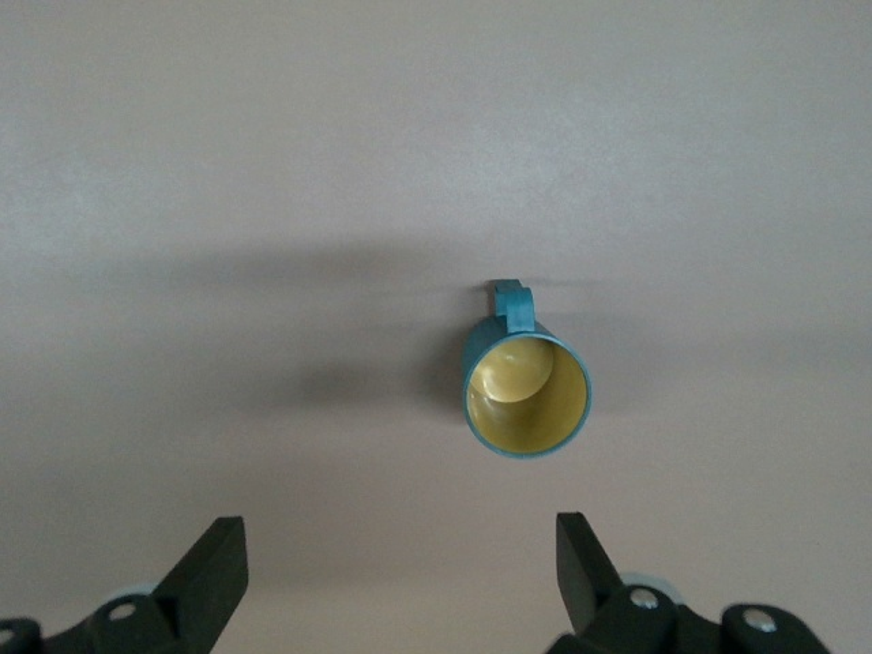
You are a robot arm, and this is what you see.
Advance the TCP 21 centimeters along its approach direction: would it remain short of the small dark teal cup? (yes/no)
Yes.

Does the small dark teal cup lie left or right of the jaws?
Right.

